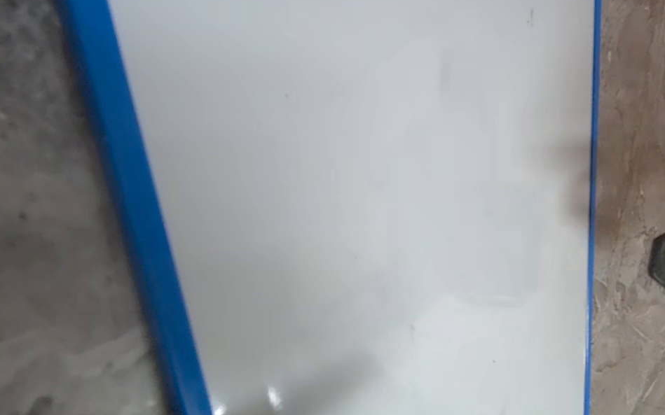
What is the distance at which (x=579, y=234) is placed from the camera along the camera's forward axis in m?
0.218

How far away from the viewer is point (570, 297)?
0.216 meters

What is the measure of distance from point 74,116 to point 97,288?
2.5cm

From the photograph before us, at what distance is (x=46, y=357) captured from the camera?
0.242 feet

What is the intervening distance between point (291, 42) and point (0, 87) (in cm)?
5.0

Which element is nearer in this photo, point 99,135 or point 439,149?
point 99,135

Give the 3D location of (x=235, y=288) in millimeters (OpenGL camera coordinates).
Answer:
(-19, -16, -95)

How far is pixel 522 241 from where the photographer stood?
6.95 inches

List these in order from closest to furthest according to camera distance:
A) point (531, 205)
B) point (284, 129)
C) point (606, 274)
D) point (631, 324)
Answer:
1. point (284, 129)
2. point (531, 205)
3. point (606, 274)
4. point (631, 324)

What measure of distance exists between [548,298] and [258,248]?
0.499 feet

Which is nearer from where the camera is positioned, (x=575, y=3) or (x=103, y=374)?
(x=103, y=374)

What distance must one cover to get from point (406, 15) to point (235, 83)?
54 millimetres

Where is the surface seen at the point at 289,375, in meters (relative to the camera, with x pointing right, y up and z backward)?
(-0.009, -0.036, -0.104)

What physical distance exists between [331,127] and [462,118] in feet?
0.176

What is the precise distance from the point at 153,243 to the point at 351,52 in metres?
0.059

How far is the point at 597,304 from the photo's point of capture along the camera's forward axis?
248 millimetres

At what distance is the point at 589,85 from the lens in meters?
0.216

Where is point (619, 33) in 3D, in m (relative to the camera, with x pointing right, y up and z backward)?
(0.147, 0.082, -0.240)

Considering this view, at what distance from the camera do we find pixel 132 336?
8.2cm

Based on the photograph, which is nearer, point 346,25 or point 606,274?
point 346,25

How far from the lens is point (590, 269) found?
9.16 inches

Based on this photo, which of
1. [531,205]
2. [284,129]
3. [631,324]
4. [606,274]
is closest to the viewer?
[284,129]

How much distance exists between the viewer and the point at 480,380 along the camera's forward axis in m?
0.161
